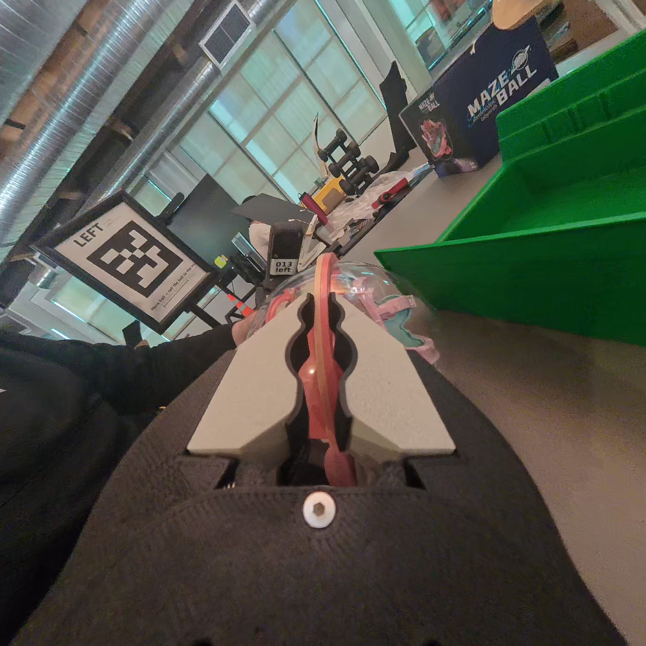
Input: Could you estimate how far the point at <328, 454> is from the camera in inches?
Output: 5.3 inches
Input: What's farther from the viewpoint: the point at <545, 379> or the point at <346, 85>?
Output: The point at <346, 85>
Input: How far is the point at <346, 85> away from the point at <341, 236> in inches?
Output: 197.4 inches
Input: Tell me the distance from the viewpoint to the point at <341, 236>. (in inches)
Output: 42.1 inches
Input: Measured from the camera, is the point at <558, 66> farther than the point at <543, 21>? Yes or no?
Output: No
